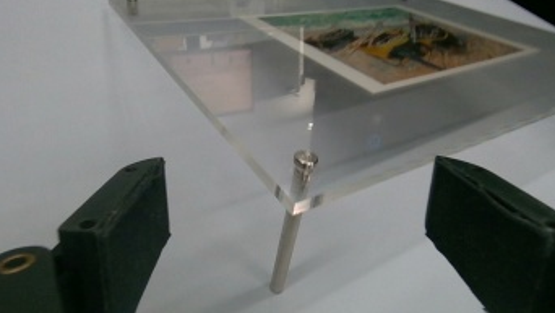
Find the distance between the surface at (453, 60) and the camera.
It's about 8.9 in away.
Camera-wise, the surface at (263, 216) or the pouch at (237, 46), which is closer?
This photo doesn't show any pouch.
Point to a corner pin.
(288, 237)
